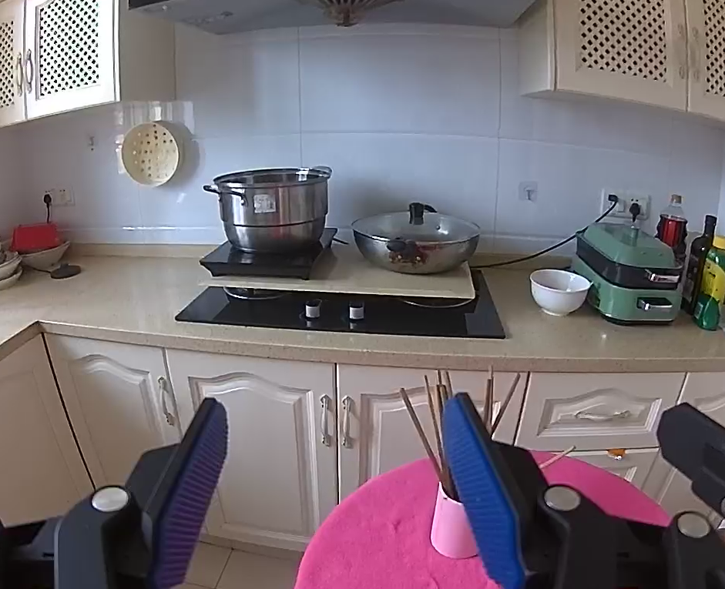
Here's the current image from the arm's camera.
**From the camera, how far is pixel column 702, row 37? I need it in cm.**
About 81.8cm

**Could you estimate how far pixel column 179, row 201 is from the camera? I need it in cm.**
About 147.1cm

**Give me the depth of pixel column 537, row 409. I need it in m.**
About 0.947m

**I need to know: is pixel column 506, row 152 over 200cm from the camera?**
No

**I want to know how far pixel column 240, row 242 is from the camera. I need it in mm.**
About 1114mm

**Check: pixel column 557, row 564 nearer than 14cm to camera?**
Yes

